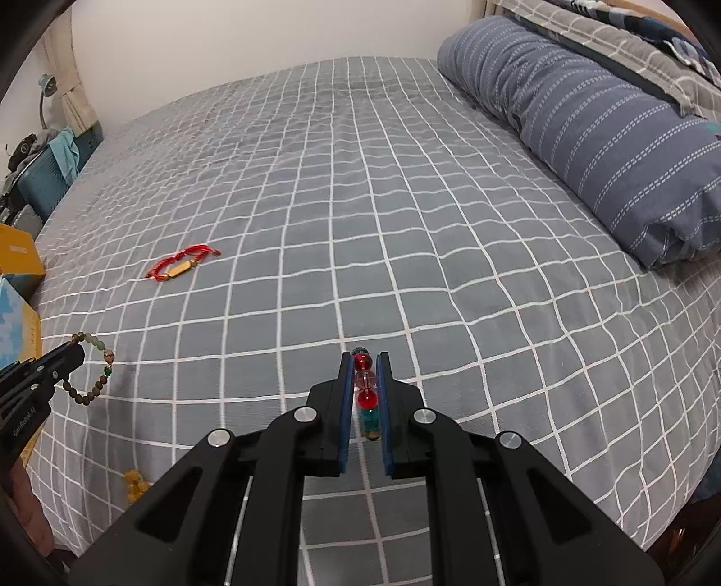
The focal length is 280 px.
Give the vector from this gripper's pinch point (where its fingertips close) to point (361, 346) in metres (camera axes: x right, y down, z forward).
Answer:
(-0.006, 0.003, 0.077)

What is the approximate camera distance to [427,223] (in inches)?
11.23

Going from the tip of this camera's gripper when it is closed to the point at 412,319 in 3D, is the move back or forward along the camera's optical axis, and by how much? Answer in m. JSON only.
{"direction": "forward", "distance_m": 0.088}

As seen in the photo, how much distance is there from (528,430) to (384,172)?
34.8cm

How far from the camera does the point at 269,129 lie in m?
0.507

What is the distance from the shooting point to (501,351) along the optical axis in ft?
0.646

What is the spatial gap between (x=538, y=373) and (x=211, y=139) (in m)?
0.750

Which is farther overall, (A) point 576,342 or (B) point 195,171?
(B) point 195,171

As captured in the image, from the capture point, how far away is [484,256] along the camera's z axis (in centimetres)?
25.1

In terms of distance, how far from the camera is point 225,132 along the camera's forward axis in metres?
0.524

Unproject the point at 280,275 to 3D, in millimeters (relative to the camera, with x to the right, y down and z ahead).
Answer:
(-82, -17, 250)

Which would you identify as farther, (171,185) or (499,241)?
(171,185)

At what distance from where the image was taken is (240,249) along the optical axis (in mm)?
273

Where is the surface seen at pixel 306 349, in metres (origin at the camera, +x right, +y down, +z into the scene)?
(-0.047, 0.042, 0.206)

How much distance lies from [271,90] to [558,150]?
0.791m

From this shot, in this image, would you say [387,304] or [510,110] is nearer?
[387,304]

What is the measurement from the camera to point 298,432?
6.7 cm

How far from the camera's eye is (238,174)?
1.278 feet

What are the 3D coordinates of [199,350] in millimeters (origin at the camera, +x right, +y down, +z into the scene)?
(-144, 49, 202)

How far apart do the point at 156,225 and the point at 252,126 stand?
0.358m

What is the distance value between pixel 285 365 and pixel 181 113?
999mm

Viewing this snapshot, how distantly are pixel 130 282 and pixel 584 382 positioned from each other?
1.622 feet

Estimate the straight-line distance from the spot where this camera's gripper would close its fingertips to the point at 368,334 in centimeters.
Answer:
8.2

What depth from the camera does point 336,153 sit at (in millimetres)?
410

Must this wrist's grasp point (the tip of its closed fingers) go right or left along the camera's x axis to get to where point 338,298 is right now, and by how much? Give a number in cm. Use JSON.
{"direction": "left", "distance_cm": 2.6}

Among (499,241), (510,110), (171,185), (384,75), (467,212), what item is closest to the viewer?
(499,241)

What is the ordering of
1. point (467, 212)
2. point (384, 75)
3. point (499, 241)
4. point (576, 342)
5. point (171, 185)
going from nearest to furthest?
point (576, 342)
point (499, 241)
point (467, 212)
point (171, 185)
point (384, 75)
